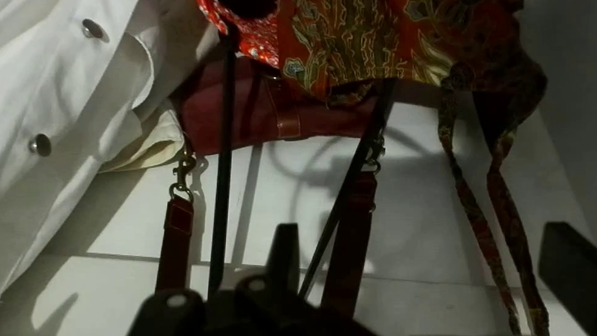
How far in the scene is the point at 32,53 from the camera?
35.0cm

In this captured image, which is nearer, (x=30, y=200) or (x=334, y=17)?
(x=30, y=200)

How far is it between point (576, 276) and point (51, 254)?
0.42m

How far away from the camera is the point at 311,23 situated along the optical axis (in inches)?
18.01

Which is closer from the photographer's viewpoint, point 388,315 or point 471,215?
point 388,315

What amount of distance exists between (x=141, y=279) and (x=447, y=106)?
426 millimetres

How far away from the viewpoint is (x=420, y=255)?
17.20 inches

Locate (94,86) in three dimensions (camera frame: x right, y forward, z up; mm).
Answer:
(-162, 377, 64)

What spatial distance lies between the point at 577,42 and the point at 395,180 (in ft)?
0.94

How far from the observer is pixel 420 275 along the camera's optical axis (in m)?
0.42

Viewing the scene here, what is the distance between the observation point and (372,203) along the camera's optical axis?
16.63 inches

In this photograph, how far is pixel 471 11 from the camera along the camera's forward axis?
428 mm

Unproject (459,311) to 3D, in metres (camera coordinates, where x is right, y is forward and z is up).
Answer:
(0.144, 0.387, -0.129)

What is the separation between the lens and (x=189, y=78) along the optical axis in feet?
1.87

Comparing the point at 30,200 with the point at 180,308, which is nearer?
the point at 180,308

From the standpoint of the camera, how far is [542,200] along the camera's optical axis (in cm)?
48.8

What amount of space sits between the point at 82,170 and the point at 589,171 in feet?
1.69

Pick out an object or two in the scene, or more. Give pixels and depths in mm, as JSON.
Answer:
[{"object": "purse", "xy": [251, 113], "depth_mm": 502}, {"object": "patterned straps", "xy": [509, 216], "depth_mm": 443}]
